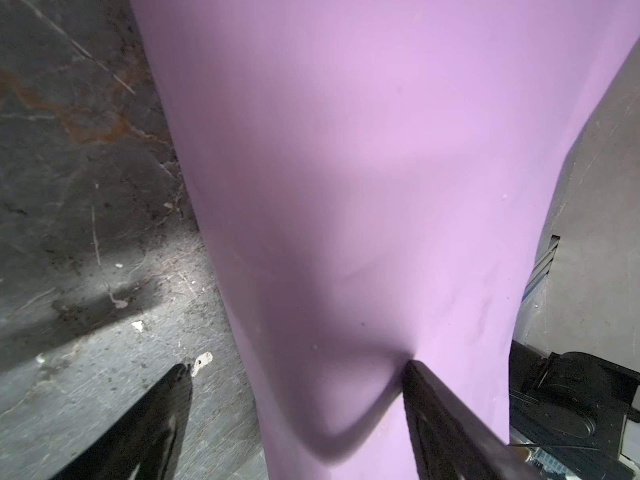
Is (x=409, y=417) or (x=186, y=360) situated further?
(x=186, y=360)

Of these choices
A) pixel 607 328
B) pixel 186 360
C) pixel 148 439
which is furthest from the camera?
pixel 607 328

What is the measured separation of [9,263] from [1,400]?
4.7cm

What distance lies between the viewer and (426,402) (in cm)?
8.3

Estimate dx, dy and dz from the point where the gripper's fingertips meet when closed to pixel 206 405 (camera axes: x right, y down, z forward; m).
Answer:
(-0.051, 0.036, 0.046)

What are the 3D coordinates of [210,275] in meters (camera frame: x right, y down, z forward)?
(-0.050, 0.015, 0.119)

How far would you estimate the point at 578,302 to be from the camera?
61.7 cm

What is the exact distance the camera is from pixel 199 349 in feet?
0.42

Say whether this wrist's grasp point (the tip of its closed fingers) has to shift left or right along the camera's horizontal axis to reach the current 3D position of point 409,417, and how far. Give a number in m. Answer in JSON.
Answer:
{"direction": "right", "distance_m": 0.038}

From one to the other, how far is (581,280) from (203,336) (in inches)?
29.49

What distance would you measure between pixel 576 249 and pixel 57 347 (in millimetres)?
778

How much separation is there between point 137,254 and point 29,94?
0.05m

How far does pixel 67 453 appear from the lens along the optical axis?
0.339 feet

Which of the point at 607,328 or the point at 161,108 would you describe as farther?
the point at 607,328

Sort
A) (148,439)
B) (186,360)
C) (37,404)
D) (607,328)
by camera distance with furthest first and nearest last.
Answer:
(607,328)
(186,360)
(37,404)
(148,439)

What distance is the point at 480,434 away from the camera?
0.07m

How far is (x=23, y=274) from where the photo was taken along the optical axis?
7.7 cm

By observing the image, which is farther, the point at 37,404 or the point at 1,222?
the point at 37,404

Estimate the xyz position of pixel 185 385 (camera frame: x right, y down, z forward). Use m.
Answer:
(-0.045, 0.045, 0.087)

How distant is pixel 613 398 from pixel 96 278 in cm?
47.1

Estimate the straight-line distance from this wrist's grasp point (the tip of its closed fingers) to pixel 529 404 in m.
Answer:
0.40

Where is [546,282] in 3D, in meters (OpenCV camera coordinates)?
(0.490, 0.086, 0.639)

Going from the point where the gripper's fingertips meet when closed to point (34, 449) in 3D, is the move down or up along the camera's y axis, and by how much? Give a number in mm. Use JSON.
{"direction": "down", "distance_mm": 28}

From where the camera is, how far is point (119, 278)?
95 mm

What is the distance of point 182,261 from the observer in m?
0.11

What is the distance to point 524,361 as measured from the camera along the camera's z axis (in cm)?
38.6

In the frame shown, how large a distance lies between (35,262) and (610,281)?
80.3 centimetres
